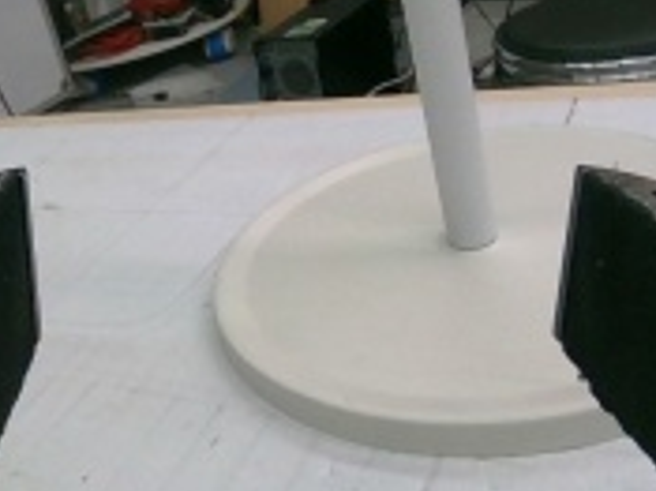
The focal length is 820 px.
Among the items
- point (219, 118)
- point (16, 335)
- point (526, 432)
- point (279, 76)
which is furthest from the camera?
point (279, 76)

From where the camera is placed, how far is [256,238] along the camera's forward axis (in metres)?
0.36

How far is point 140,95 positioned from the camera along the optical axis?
2.75 metres

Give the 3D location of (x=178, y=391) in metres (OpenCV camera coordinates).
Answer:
(-0.055, 0.053, 0.297)

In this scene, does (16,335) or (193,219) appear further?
(193,219)

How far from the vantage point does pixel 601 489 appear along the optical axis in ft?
0.76

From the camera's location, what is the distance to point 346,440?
261 millimetres

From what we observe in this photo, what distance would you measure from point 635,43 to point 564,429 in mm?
986

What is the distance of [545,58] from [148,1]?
2.15 meters

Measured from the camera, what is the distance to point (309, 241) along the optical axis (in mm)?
351

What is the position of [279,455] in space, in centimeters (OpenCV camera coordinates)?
(-1.6, 6.5, 26.0)

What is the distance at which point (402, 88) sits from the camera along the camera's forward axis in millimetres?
1901

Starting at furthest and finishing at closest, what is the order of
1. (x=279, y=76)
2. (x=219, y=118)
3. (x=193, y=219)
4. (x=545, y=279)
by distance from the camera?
(x=279, y=76)
(x=219, y=118)
(x=193, y=219)
(x=545, y=279)

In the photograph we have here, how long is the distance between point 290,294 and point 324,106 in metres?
0.23

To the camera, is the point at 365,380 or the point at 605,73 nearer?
the point at 365,380

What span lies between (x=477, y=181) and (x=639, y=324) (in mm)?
219

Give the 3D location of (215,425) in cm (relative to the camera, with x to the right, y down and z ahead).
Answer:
(-3.9, 6.1, 27.8)

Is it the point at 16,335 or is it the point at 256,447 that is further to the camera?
the point at 256,447

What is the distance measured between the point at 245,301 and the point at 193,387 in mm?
40

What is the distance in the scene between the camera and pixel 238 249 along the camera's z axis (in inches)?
14.05

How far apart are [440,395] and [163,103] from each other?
2507 millimetres

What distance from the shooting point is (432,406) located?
0.822 feet

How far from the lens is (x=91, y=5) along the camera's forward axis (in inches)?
122.29
